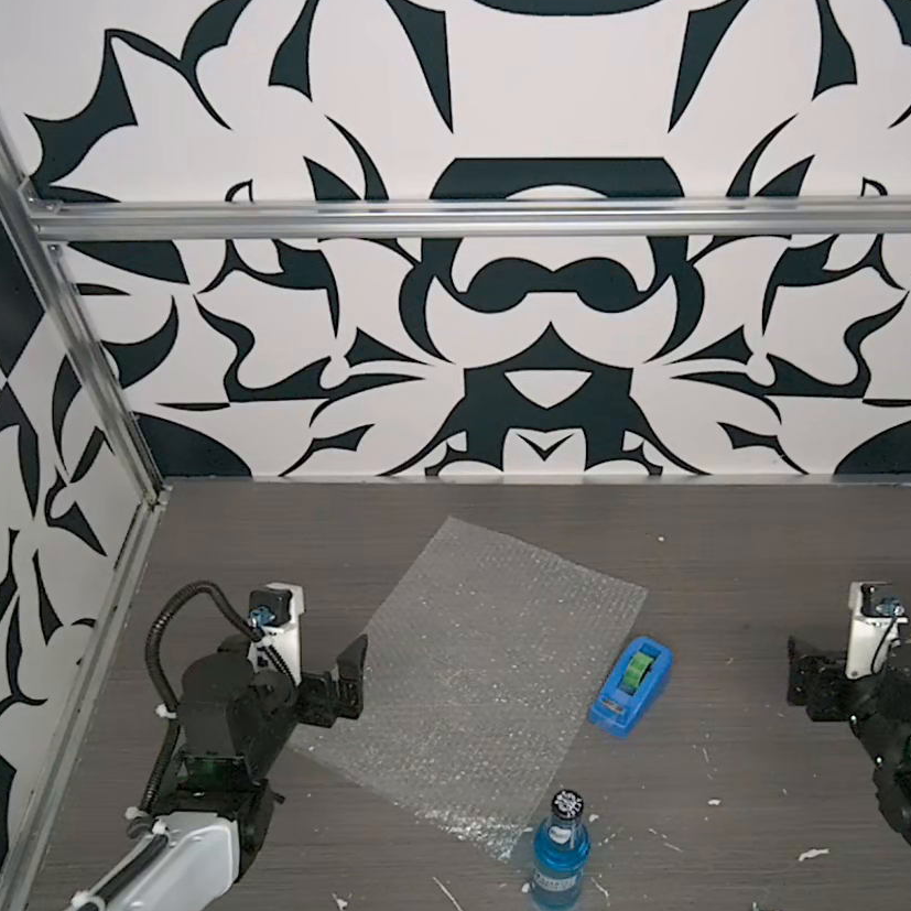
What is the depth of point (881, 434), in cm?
121.7
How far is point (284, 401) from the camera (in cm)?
115.9
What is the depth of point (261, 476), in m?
1.268
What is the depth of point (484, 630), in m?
1.058
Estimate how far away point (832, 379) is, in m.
1.148
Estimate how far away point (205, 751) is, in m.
0.666
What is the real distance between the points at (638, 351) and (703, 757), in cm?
52.6
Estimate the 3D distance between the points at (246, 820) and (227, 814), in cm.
2.4
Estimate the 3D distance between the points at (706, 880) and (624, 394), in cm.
63.9
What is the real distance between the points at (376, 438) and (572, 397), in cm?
29.0
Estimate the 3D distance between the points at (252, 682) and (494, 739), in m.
0.366
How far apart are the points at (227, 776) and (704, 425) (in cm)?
82.4
